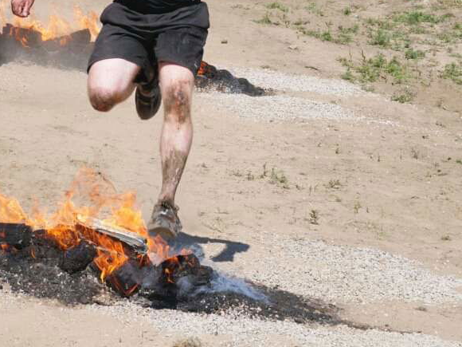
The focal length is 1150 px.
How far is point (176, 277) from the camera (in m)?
5.641
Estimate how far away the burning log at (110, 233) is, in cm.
575.0
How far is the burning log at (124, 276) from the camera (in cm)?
558.2
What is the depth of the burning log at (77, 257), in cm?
564.5
